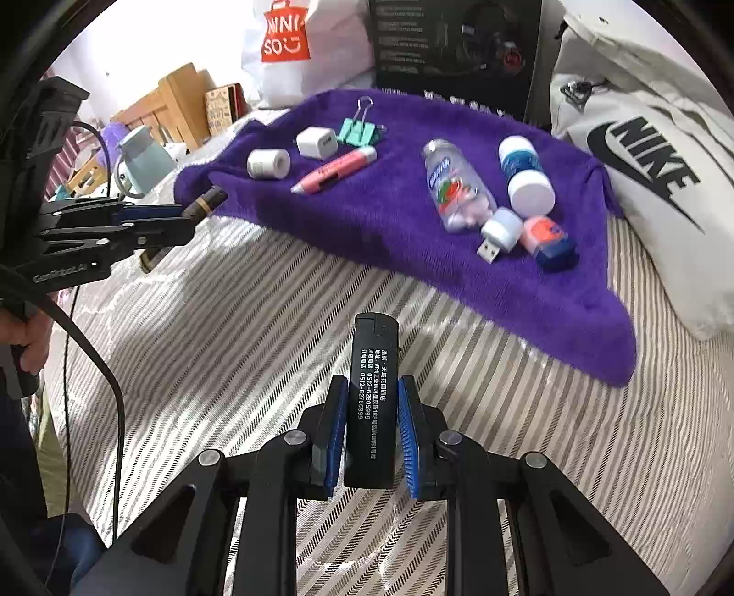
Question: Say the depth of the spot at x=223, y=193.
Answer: 16 cm

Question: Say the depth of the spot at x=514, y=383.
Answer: 13 cm

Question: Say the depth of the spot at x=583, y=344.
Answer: 12 cm

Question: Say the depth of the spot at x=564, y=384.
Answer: 13 cm

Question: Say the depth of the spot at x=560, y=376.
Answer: 13 cm

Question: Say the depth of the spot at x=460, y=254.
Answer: 13 cm

